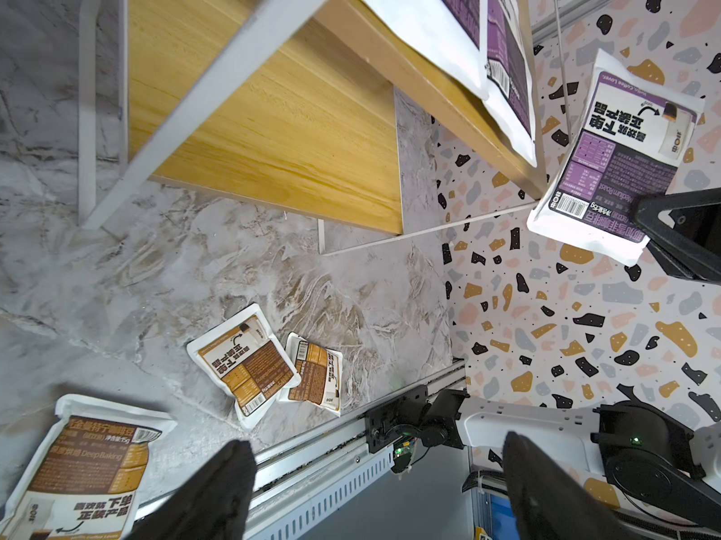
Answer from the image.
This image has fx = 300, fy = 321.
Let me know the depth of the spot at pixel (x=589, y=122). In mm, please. 221 mm
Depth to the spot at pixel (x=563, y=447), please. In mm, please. 373 mm
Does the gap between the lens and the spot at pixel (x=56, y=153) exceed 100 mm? Yes
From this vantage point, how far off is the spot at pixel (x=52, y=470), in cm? 25.6 cm
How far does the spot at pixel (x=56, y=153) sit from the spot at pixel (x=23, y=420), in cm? 22.1 cm
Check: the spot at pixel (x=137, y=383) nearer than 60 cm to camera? Yes
